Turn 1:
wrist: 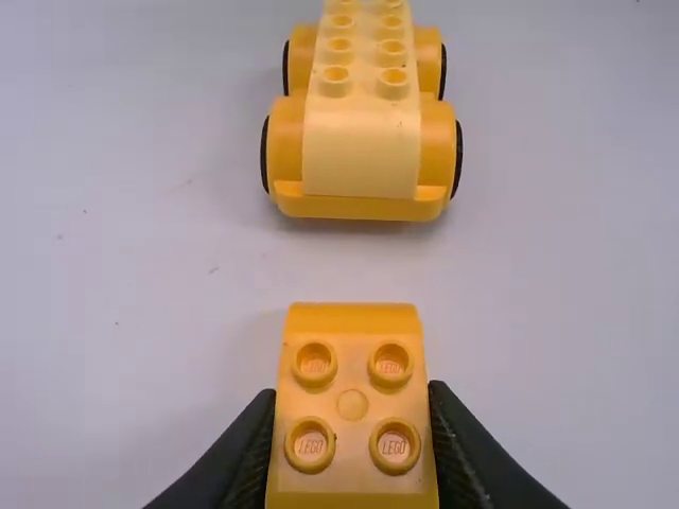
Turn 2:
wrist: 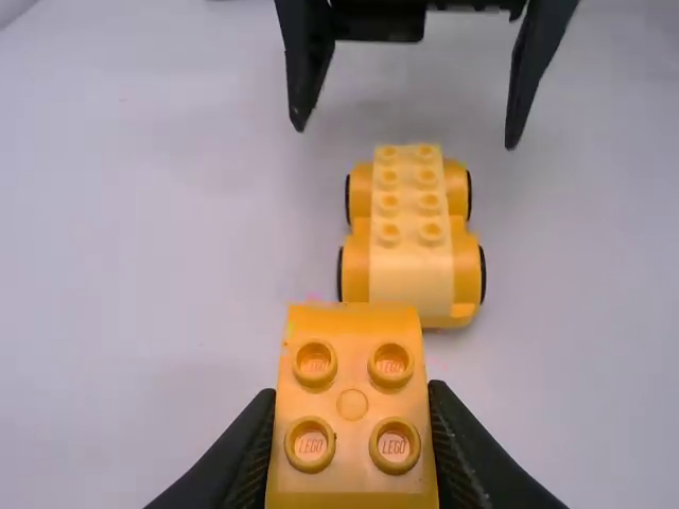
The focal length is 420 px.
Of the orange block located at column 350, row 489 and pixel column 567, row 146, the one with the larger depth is pixel column 567, row 146.
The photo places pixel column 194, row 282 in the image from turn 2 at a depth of 0.209 meters.
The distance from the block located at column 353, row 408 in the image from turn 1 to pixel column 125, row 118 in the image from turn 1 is 0.157 meters.
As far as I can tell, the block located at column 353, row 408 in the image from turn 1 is 0.084 meters from the camera.
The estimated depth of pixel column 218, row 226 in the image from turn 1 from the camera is 0.140 meters.
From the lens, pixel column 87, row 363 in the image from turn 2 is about 0.187 meters away.
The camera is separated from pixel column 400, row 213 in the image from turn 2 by 0.171 meters.
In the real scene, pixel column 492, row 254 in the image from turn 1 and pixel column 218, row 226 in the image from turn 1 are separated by 0.091 meters, point to point.
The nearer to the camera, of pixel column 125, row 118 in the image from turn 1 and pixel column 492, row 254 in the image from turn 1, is pixel column 492, row 254 in the image from turn 1.
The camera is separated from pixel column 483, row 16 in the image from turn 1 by 0.231 meters.
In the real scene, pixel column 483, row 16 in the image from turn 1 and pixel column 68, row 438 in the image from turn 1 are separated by 0.265 meters, point to point.
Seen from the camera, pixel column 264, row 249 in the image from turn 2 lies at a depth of 0.219 meters.
